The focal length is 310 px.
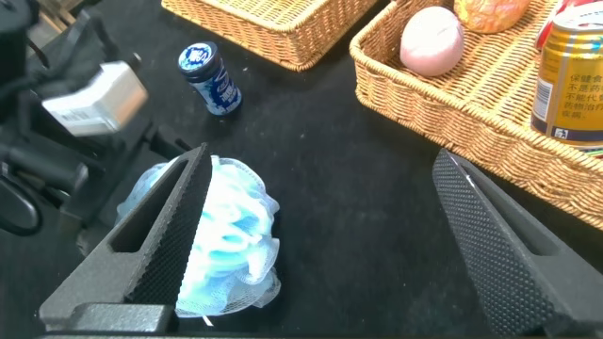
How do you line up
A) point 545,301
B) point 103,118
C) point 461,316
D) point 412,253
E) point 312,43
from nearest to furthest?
point 545,301, point 103,118, point 461,316, point 412,253, point 312,43

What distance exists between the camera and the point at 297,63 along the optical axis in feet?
1.311

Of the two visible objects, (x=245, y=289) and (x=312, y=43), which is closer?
(x=245, y=289)

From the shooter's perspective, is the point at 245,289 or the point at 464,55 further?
the point at 464,55

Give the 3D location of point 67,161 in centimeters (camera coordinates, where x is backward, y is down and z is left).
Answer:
(-22.0, -0.8, 16.8)

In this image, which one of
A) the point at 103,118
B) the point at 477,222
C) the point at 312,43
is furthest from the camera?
the point at 312,43

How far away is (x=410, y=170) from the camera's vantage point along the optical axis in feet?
0.984

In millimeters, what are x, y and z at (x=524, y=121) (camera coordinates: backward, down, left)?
(-292, -50, -217)

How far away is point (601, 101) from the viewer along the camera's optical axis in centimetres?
21.6

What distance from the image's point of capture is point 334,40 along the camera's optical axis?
0.413 meters

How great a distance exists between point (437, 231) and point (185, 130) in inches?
12.87

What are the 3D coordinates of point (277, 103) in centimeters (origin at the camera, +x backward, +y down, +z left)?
(-39.0, -8.9, 2.8)

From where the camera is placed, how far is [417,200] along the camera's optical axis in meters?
0.284

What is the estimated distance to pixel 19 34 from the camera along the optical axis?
0.177m

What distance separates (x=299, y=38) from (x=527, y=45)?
0.831 feet

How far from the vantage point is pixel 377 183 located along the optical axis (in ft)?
0.993

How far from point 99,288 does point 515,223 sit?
0.349ft

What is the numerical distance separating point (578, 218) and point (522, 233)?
0.233 meters

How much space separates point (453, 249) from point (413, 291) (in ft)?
0.164

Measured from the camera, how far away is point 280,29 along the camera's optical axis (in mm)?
353

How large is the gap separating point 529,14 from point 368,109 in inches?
8.42

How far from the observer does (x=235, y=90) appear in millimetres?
395

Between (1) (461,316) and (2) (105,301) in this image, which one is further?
(1) (461,316)
